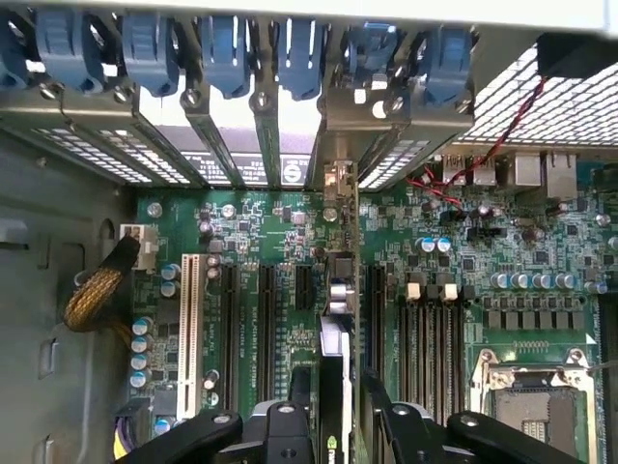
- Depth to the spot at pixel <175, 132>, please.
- 13.0 centimetres.
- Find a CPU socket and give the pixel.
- <535, 411>
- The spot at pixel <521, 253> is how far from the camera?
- 22.8 centimetres.
